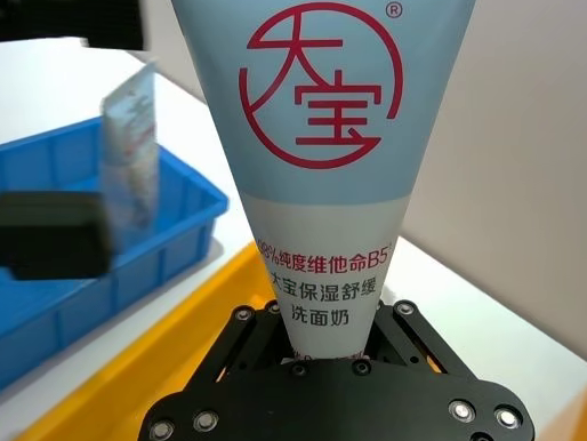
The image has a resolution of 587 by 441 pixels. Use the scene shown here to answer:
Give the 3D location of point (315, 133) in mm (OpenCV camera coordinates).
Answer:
(4, -17, 88)

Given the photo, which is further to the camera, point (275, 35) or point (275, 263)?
point (275, 263)

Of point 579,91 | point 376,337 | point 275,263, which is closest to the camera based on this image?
point 275,263

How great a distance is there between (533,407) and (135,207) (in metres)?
0.393

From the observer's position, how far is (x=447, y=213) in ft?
1.612

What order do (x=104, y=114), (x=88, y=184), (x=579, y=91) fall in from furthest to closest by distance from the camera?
(x=88, y=184) → (x=579, y=91) → (x=104, y=114)

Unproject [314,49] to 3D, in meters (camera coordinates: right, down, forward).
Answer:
(0.004, -0.031, 0.080)

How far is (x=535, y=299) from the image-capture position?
1.566 feet

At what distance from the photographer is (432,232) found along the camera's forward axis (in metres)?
0.515

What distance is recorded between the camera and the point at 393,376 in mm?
116

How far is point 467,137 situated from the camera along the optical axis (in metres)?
0.437

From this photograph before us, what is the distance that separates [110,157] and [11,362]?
0.500ft

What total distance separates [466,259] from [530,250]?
7.0 cm

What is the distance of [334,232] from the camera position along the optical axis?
0.332 feet

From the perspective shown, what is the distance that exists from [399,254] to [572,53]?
0.843 ft

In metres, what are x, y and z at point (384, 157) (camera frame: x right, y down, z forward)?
(0.019, -0.013, 0.093)

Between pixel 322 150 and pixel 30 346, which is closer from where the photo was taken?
pixel 322 150

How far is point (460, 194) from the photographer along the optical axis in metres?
0.471

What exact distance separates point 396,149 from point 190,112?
0.561 m

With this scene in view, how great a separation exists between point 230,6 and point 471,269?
487mm

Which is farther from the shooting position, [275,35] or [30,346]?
[30,346]

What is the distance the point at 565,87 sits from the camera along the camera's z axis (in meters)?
0.365

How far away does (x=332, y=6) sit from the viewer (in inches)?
3.04
